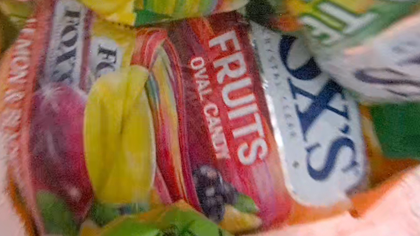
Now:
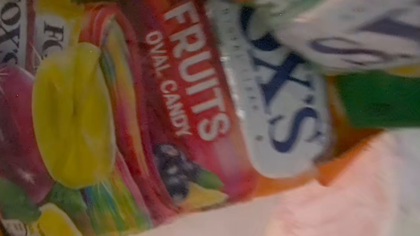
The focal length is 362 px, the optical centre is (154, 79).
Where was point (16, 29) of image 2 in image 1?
[73, 51]
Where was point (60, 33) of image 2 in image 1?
[113, 55]
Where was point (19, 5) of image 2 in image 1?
[77, 29]
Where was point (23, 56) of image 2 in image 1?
[78, 76]
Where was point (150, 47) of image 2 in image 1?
[194, 72]
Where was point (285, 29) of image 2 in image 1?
[333, 59]
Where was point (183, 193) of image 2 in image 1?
[218, 215]
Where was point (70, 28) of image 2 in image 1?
[122, 51]
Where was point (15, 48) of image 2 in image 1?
[71, 69]
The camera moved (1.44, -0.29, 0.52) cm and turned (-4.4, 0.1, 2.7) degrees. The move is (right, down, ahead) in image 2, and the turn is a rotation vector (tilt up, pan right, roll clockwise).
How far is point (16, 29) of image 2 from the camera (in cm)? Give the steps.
Match in image 1: (73, 51)
Lens distortion: small
With the camera's turn undone = (73, 51) rotated by (4.4, -0.1, -2.7) degrees = (70, 27)
Parallax in x = 70 - 16 = 54 px
Pixels from centre = 70 - 154 = -84 px
Depth = (focal length * move right - pixels from centre * move ahead) / parallax = (362 * 1.44 - (-84) * 0.52) / 54 = (521.28 - (-43.68)) / 54 = 564.96 / 54 = 10.5 cm
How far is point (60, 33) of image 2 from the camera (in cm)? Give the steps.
Match in image 1: (113, 55)
Lens distortion: small
With the camera's turn undone = (113, 55) rotated by (4.4, -0.1, -2.7) degrees = (110, 29)
Parallax in x = 110 - 60 = 50 px
Pixels from centre = 110 - 154 = -44 px
Depth = (focal length * move right - pixels from centre * move ahead) / parallax = (362 * 1.44 - (-44) * 0.52) / 50 = (521.28 - (-22.88)) / 50 = 544.16 / 50 = 10.9 cm
